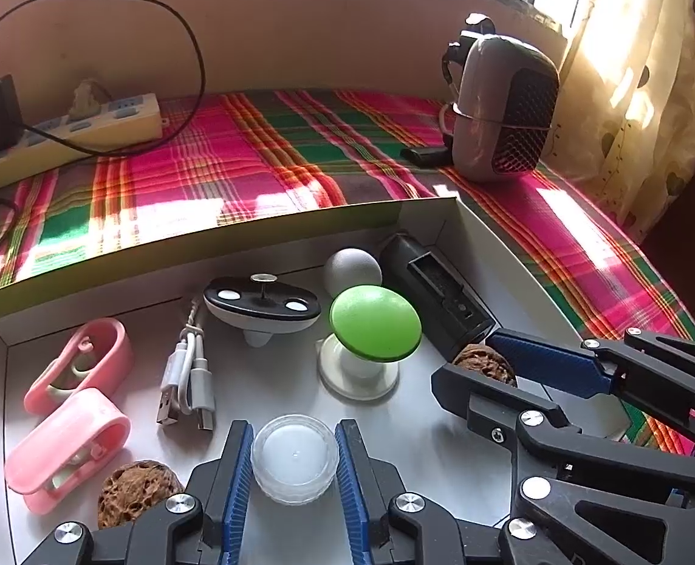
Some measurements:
Q: Work out how far pixel column 284, row 524 is from the camera's viewpoint.
A) 159 mm
B) 101 mm
A: B)
Q: How far away does pixel column 272, row 204 sit from the point where this was shot?
A) 222 mm
B) 112 mm
C) 440 mm
A: A)
Q: Give the 3D distance separating pixel column 388, row 513 and pixel column 471, row 47.
A) 179 mm
B) 304 mm
C) 105 mm
D) 516 mm
A: B)
Q: How far back from the lens is pixel column 412, row 87?
A) 296 mm
B) 490 mm
A: B)
Q: Which of pixel column 388, row 513 or pixel column 139, row 55 is the shorter distance from the camera?
A) pixel column 139, row 55
B) pixel column 388, row 513
A: B)
Q: Pixel column 162, row 152 is how far from the camera?
A) 260 mm
B) 511 mm
C) 1005 mm
A: A)
Q: For this image, is pixel column 471, row 47 less than 98 mm away from the camera?
A) No
B) Yes
A: A)
Q: Between pixel column 272, row 204 and pixel column 162, row 152, how far is it?
A) 121 mm
B) 62 mm
C) 235 mm
A: A)
